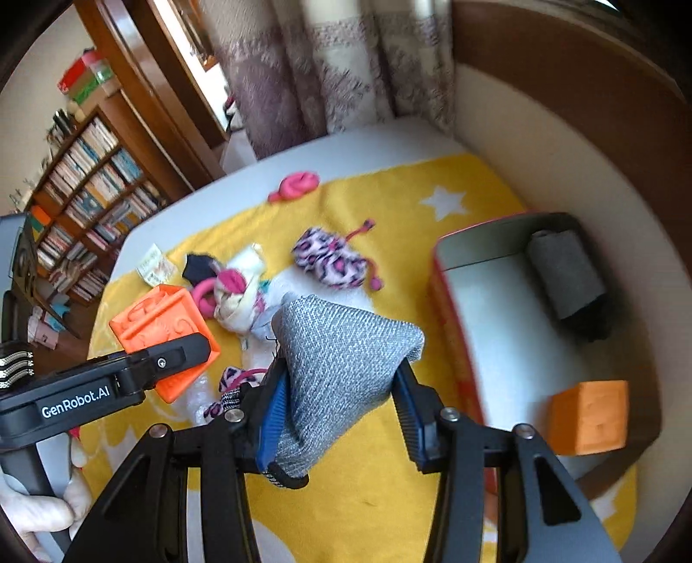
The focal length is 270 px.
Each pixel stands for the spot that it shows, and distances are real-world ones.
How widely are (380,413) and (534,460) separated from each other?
6.37 inches

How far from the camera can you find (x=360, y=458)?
18.2cm

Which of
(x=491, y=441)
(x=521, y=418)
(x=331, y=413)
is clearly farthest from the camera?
(x=521, y=418)

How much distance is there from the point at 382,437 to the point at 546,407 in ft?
0.490

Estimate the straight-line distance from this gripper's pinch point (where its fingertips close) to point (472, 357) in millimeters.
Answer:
86

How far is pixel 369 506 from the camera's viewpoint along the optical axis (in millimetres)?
163

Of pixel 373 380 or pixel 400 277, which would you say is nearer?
pixel 373 380

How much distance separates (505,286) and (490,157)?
0.220m

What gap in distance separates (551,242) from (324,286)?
9.06 inches

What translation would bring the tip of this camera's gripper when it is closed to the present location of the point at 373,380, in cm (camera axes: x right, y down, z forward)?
(1.0, 0.0, -2.8)

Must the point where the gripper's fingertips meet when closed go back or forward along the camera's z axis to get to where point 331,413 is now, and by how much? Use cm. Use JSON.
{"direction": "back", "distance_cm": 3.1}

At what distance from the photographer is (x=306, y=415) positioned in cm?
9.6

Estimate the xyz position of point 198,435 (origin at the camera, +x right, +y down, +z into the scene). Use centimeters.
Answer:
(-4.6, 4.6, 6.5)

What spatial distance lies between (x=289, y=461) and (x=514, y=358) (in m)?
0.199

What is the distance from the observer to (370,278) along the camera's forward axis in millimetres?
260

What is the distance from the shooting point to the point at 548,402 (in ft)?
0.548

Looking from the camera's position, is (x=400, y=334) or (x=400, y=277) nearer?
(x=400, y=334)

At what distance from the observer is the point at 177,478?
0.052 meters

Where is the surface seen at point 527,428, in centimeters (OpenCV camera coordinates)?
(5.9, 4.5, 6.2)

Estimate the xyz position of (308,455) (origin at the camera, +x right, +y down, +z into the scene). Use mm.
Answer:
(-15, 70, 95)

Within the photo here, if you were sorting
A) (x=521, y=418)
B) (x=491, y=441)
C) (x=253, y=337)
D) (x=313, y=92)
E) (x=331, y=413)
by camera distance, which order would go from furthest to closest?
(x=313, y=92), (x=253, y=337), (x=521, y=418), (x=331, y=413), (x=491, y=441)

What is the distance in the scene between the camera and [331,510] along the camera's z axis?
0.543 ft

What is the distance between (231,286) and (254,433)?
0.171 meters

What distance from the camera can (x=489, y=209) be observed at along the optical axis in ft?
0.930

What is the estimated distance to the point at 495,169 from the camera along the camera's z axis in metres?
0.314

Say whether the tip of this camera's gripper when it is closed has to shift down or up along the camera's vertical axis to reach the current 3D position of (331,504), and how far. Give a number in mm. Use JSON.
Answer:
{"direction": "down", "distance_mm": 143}

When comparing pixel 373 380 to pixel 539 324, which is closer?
pixel 373 380
